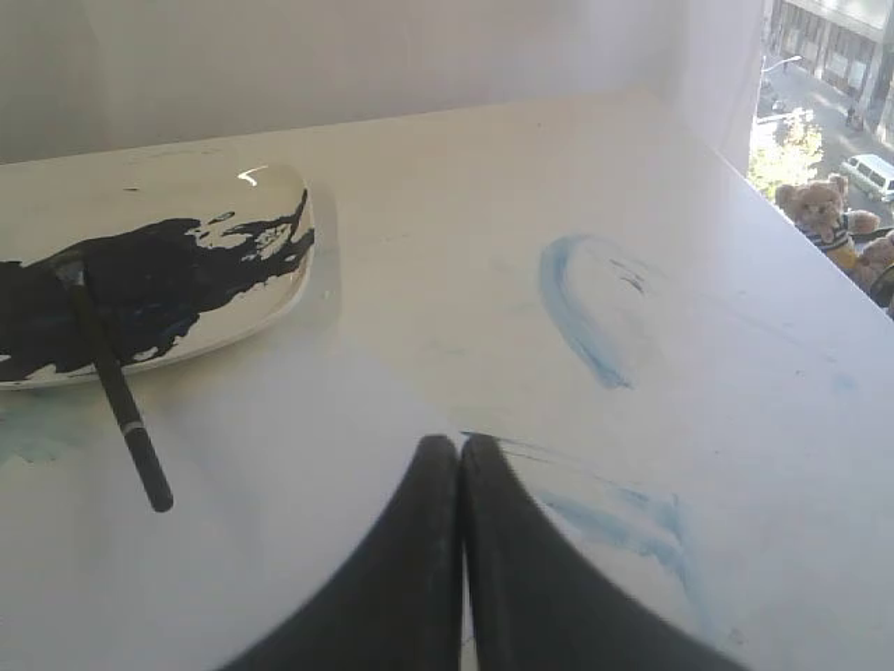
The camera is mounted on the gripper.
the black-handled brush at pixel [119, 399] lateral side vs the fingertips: Left
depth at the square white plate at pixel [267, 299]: 42.4 cm
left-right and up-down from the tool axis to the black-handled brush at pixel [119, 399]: Left 16.3 cm / down 9.3 cm
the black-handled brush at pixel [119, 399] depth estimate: 34.9 cm
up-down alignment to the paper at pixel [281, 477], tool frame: Down 11.2 cm
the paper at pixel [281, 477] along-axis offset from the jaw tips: 17.0 cm
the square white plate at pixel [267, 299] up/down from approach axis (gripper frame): Down 7.2 cm
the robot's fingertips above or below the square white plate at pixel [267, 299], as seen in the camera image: Below
